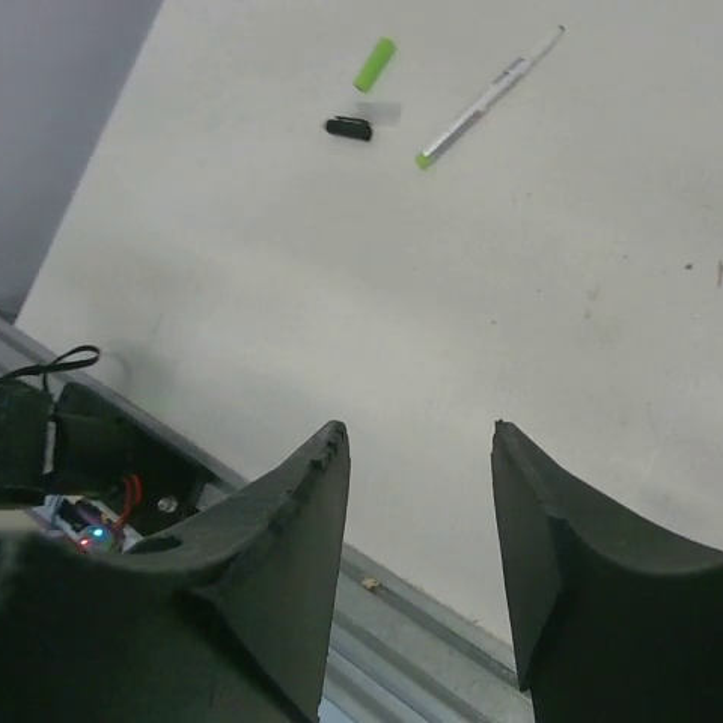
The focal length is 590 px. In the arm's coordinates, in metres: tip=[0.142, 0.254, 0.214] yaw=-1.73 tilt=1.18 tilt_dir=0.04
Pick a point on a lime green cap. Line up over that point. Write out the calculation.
Lime green cap: at (383, 51)
Where the gripper would land: (582, 480)
Error right in the image ~ -0.128 m
Error up in the image ~ 0.327 m
Image right, in the arm's axes = (cos(yaw), sin(yaw)) = (cos(-1.73), sin(-1.73)) = (-0.159, -0.987)
Image up, in the arm's axes = (-sin(yaw), cos(yaw)) = (0.987, -0.159)
Move = error right * image right + error up * image up = -0.128 * (-0.159, -0.987) + 0.327 * (0.987, -0.159) = (0.343, 0.074) m
New position = tip + move = (0.142, 0.254) + (0.343, 0.074) = (0.485, 0.328) m
Distance to move = sqrt(0.343**2 + 0.074**2) = 0.351 m
Already lined up (within 0.02 m)? 0.351 >= 0.02, so no
